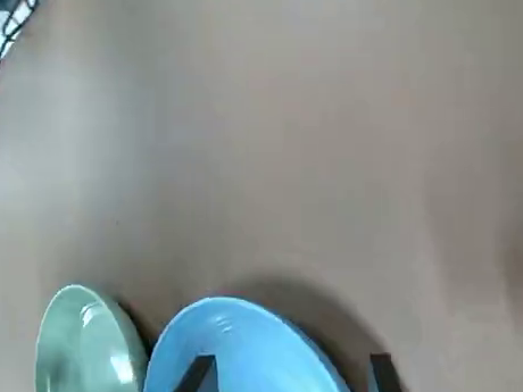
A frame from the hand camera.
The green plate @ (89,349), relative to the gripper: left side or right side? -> Left.
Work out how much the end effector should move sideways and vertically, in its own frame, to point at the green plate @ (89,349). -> Left: 20.0 cm, down: 9.1 cm.
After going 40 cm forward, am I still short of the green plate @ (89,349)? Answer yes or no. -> No.
